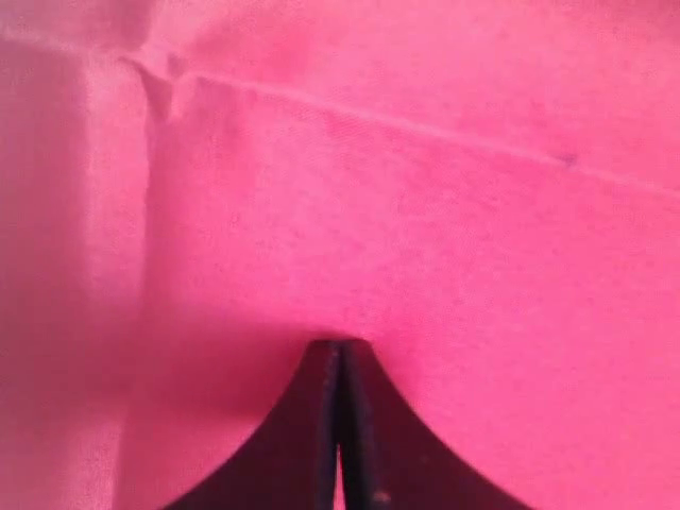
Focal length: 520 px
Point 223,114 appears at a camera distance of 4.1 inches.
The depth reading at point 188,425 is 4.7 inches.
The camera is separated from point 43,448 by 4.6 inches.
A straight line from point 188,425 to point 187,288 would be 1.3 inches long.
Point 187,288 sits 4.4 inches from the camera.
